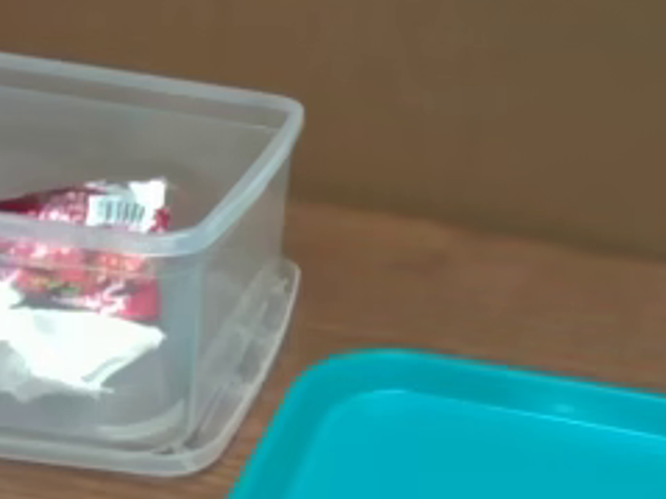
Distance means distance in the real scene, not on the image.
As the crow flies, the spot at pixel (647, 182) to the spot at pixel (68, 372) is 37.8 cm.
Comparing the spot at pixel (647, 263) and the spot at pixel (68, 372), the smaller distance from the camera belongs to the spot at pixel (68, 372).
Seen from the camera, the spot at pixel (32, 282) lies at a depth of 35.4 cm.
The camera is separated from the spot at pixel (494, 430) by 40.0 cm.
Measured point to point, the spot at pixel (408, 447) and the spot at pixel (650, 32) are 30.8 cm apart.
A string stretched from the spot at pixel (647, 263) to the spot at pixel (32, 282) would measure 39.2 cm.
